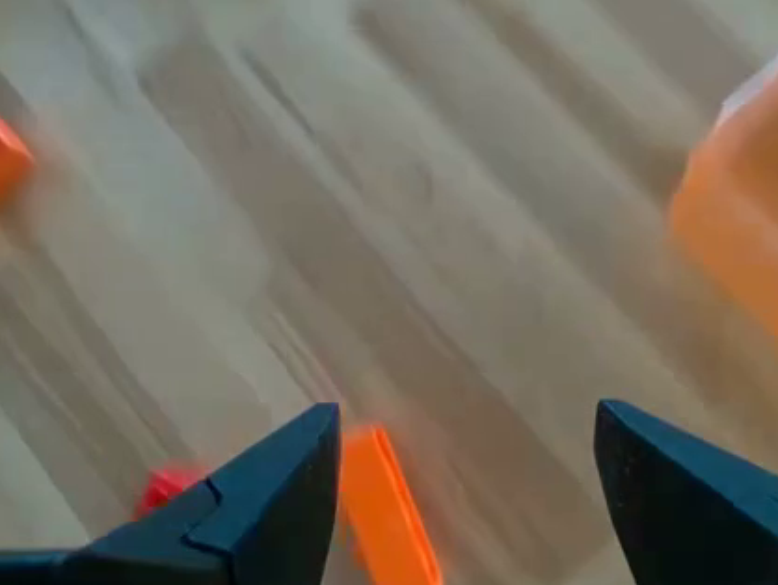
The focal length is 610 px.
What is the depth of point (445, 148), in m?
0.265
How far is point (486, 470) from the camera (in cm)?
24.4
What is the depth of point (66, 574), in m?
0.035
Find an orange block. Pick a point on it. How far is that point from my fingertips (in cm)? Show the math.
Where the fingertips would meet: at (475, 423), depth ≈ 10.9 cm
Orange block: at (375, 490), depth ≈ 21.7 cm
Forward = object depth − fingertip depth = 21.7 − 10.9 = 10.8 cm
Right of the fingertips ≈ -2.6 cm
Down from the fingertips ≈ 4.3 cm
Distance = √(forward² + right² + down²) = √(10.8² + (-2.6)² + 4.3²) = 11.9 cm
